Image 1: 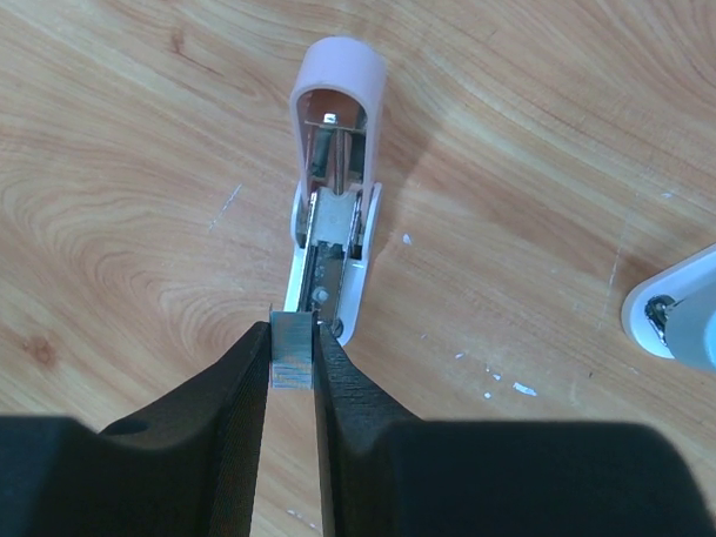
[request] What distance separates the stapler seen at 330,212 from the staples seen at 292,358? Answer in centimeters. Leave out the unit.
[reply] 5
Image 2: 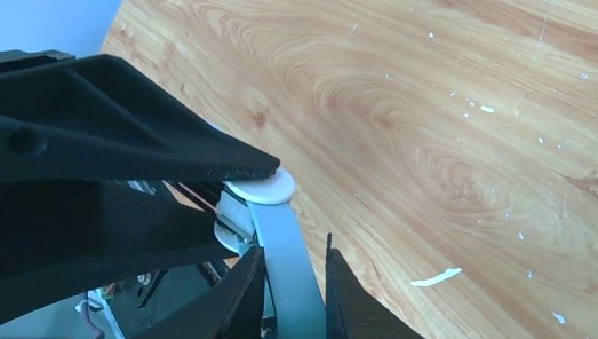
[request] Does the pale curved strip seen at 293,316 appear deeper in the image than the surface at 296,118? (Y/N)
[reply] N
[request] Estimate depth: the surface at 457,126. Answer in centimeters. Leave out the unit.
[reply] 31
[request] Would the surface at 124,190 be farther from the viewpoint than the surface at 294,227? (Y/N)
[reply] Y
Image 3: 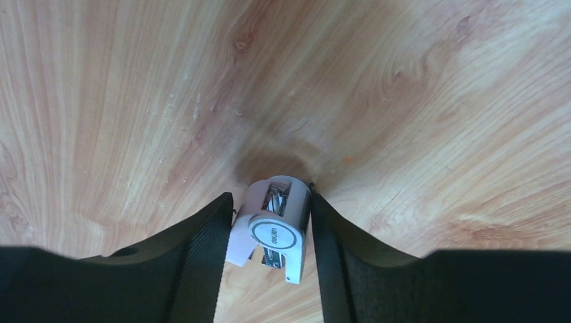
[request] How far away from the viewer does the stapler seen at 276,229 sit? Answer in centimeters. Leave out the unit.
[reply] 13
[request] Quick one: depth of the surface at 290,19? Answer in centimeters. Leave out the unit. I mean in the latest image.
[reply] 9
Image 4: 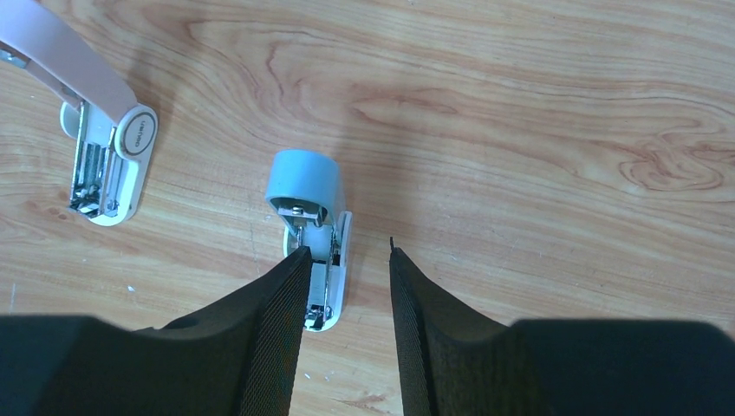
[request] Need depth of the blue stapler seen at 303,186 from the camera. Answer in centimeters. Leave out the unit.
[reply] 11
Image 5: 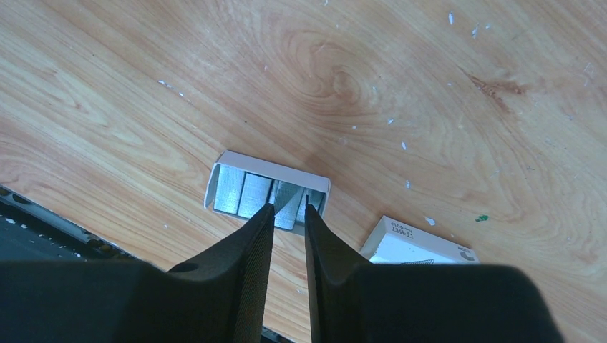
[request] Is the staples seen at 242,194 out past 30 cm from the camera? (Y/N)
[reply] N
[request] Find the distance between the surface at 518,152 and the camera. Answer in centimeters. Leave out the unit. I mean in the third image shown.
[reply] 11
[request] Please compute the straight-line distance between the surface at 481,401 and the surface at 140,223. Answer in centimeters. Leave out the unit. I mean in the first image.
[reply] 15
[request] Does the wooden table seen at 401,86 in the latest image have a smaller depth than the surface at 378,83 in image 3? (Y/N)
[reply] N
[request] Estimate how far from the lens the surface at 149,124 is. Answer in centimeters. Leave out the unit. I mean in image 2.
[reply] 18
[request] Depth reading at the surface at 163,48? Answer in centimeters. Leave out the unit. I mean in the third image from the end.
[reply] 11
